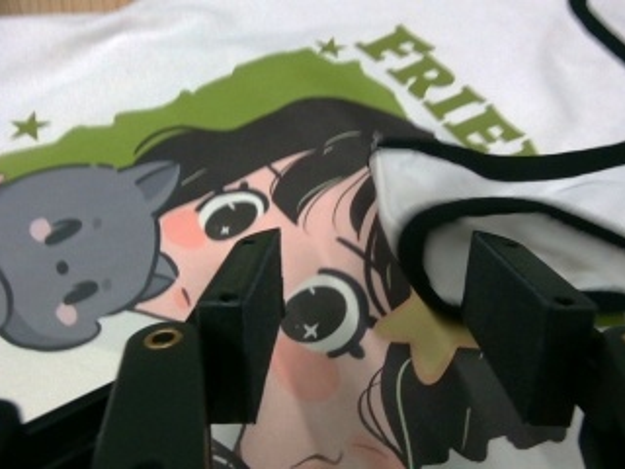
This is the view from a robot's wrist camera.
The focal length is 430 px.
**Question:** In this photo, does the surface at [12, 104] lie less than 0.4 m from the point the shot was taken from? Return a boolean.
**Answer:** true

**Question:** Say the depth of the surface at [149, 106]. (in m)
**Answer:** Around 0.171 m.

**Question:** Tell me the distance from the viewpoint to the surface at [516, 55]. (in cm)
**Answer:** It's 18.2 cm away.

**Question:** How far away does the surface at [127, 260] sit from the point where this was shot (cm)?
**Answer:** 13.6 cm.

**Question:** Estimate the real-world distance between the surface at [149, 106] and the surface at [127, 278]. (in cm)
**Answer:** Somewhere around 7.6 cm.

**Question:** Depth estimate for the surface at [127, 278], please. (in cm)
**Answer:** Estimated at 13.3 cm.

